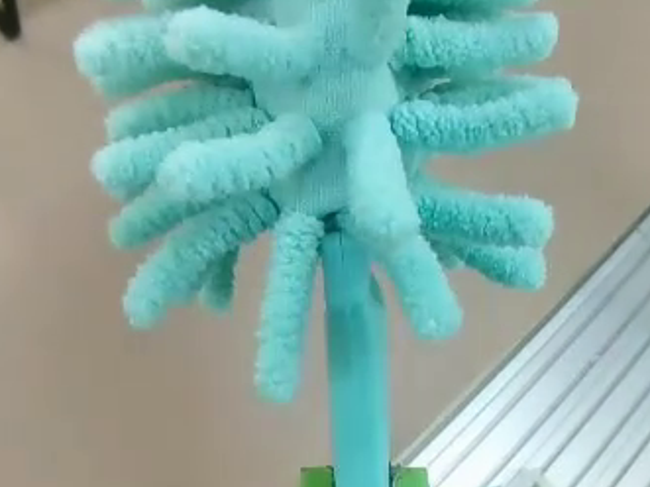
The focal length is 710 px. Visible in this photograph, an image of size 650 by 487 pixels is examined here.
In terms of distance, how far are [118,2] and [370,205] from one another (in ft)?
1.604

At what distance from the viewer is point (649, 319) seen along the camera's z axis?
26.03 inches

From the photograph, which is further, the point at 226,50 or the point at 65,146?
the point at 65,146

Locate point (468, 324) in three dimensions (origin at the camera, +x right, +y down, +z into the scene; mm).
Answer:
(94, 53, 459)

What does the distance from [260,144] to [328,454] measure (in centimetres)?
33.4

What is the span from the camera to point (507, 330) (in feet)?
1.511

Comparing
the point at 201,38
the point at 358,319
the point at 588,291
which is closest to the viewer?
the point at 201,38

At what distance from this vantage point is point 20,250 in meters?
0.417

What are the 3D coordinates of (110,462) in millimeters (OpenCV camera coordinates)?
(-122, 119, 374)

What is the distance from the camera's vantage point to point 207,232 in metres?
0.105

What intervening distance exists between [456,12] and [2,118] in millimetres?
429

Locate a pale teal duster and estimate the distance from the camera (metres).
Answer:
(330,89), 0.094 metres

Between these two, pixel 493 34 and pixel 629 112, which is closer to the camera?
pixel 493 34

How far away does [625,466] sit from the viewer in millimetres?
582

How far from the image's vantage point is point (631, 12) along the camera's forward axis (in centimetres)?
64.9

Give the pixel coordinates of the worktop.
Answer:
[38,362]

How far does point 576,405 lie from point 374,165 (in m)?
0.574

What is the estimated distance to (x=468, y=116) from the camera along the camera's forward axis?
102 mm

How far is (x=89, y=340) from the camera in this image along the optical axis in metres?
0.401
